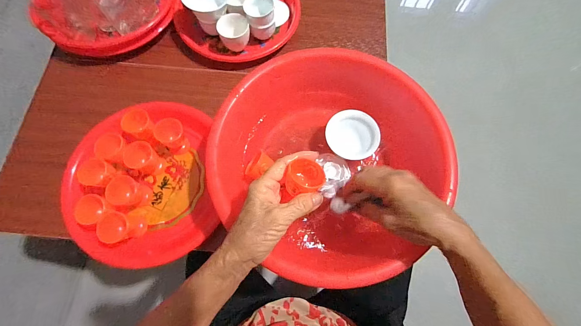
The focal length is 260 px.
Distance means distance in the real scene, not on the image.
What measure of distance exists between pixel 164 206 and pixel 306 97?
0.959 ft

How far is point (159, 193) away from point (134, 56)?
0.280 m

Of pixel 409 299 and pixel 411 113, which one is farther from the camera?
pixel 409 299

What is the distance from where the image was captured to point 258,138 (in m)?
0.423

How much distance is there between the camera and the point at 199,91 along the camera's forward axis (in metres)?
0.491

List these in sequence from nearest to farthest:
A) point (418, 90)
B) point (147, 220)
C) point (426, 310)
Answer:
point (418, 90), point (147, 220), point (426, 310)

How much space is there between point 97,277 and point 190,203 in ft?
2.623

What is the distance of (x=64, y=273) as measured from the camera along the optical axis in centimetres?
82.7

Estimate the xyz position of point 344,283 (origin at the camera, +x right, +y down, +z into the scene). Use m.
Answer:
(0.061, 0.137, 0.294)

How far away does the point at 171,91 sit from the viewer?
48.3 centimetres

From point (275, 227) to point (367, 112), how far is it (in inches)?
10.58

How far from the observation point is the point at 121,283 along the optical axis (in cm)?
99.1

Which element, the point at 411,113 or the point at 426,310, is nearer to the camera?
the point at 411,113

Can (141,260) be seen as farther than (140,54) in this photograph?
No

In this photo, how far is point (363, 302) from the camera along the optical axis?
0.532 metres

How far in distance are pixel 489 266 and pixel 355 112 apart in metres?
0.258

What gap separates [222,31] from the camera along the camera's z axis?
1.542 ft

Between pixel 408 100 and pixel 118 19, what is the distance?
524mm

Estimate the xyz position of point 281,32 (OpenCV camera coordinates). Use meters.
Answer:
(-0.019, -0.261, 0.520)

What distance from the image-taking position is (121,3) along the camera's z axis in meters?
0.467

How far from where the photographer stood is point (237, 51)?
1.664ft

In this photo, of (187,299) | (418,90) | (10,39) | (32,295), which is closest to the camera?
(187,299)

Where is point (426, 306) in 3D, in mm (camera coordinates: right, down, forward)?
(260, 275, 498)
